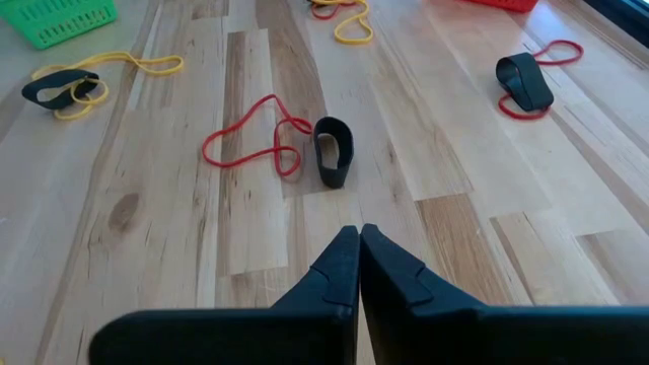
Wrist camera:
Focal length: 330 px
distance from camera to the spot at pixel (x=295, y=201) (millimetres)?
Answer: 226 mm
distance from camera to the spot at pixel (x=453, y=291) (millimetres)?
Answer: 63 mm
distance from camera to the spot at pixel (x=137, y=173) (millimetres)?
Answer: 245 mm
